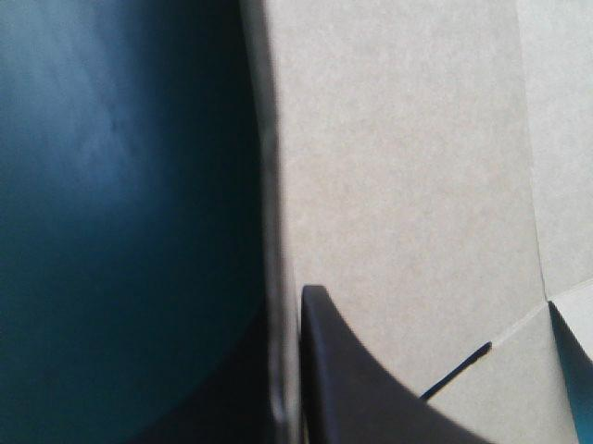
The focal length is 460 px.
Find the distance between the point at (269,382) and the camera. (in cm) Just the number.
7.5
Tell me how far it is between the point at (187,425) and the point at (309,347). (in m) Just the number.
0.033
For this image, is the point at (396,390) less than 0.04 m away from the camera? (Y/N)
N.
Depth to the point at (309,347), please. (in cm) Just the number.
9.0
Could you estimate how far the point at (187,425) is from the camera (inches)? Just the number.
2.4
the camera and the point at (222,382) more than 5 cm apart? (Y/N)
Y.
